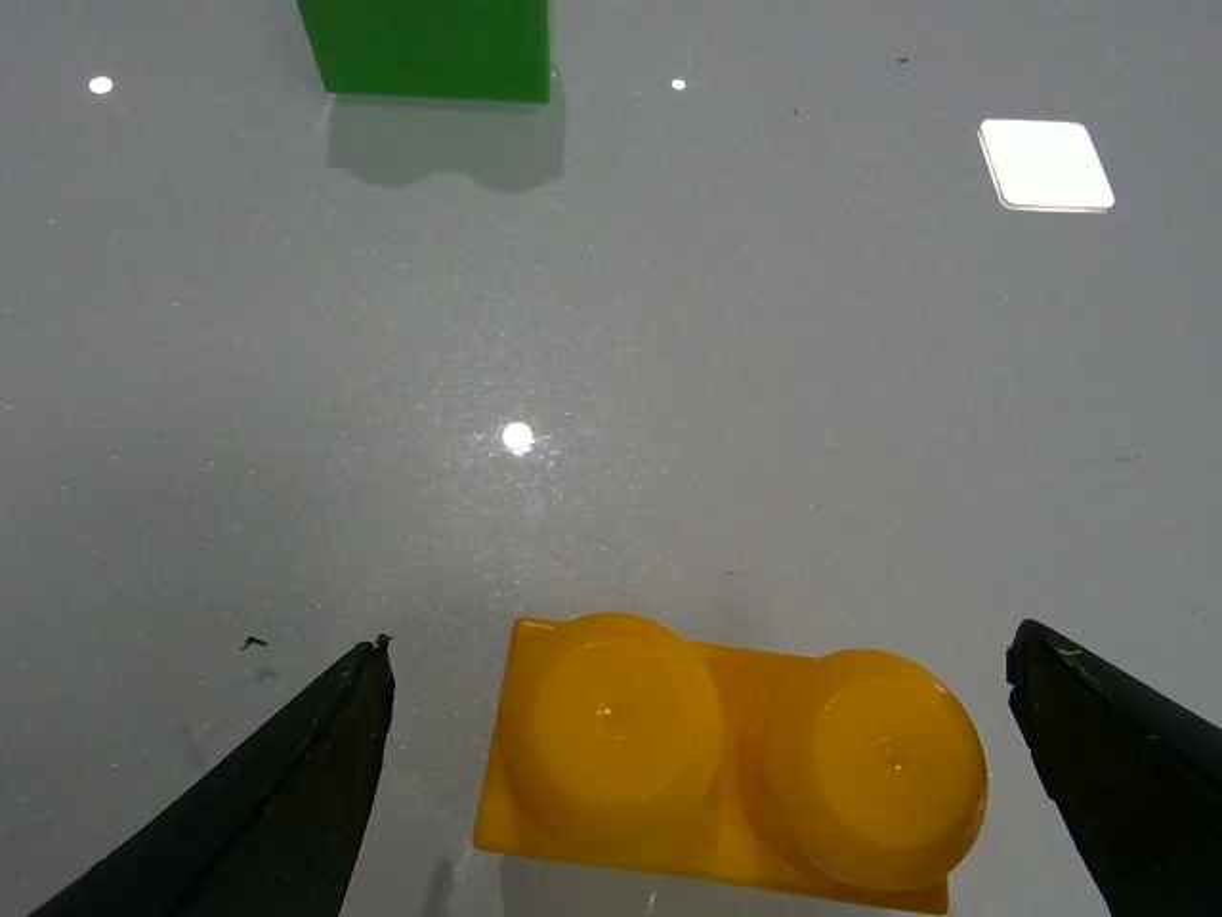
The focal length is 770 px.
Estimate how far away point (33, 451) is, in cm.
16.5
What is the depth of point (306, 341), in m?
0.180
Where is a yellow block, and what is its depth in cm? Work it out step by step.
Location: (737, 753)
Opposite edges: (496, 725), (987, 793)
Span in the image = sqrt((987 - 496)^2 + (793 - 725)^2) = 496 px
True span: about 5.6 cm
Depth = focal length * true span / span in the image = 770 * 5.6 / 496 = 8.7 cm
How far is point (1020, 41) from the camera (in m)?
0.250
